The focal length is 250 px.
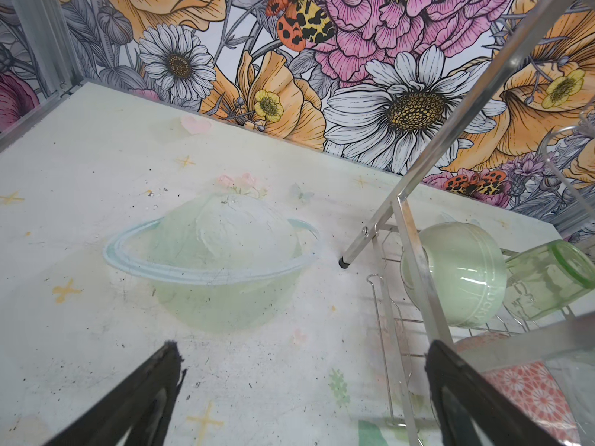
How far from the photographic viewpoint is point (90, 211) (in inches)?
12.43

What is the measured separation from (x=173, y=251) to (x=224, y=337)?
11.9 centimetres

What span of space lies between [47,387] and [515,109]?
29.70 inches

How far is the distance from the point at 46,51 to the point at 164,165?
27.5 cm

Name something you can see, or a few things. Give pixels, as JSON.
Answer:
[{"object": "pink patterned bowl", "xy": [528, 389]}]

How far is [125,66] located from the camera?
1.494 ft

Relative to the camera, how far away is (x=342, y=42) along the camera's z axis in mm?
402

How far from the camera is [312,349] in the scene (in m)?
0.300

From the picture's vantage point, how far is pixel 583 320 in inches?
5.84

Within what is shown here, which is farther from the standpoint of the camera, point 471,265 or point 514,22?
point 514,22

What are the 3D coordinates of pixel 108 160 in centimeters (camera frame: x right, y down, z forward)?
(-26.9, -8.4, 36.4)

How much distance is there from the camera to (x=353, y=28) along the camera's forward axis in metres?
0.387

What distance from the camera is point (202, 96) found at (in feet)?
1.603

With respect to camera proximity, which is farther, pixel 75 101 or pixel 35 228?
pixel 75 101

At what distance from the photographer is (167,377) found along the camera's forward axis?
8.7 centimetres

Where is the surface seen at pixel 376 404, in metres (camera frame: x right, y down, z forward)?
(0.090, 0.192, 0.288)

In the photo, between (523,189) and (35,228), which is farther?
(523,189)

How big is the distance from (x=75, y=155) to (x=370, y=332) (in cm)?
46.1
